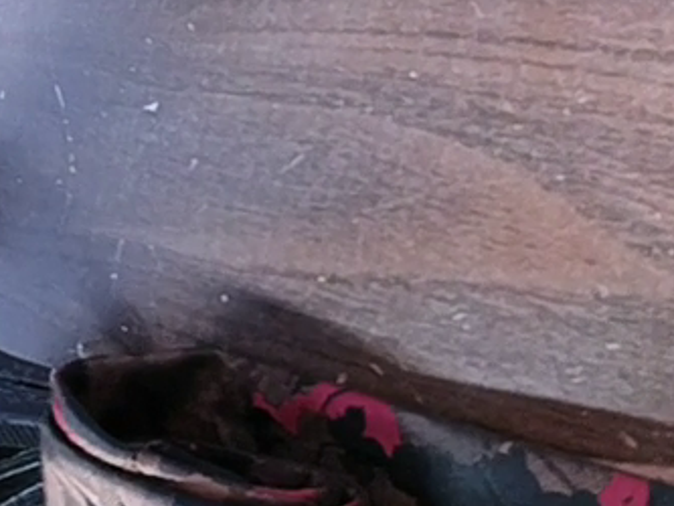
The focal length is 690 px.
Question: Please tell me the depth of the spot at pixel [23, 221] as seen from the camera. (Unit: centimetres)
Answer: 21.9 centimetres

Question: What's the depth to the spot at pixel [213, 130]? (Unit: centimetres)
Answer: 15.2 centimetres

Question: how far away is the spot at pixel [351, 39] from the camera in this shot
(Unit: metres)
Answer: 0.127 metres

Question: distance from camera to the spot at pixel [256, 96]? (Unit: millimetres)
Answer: 143 millimetres

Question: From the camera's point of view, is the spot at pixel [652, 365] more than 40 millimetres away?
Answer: yes

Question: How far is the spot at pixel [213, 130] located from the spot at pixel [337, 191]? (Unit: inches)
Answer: 1.7 inches

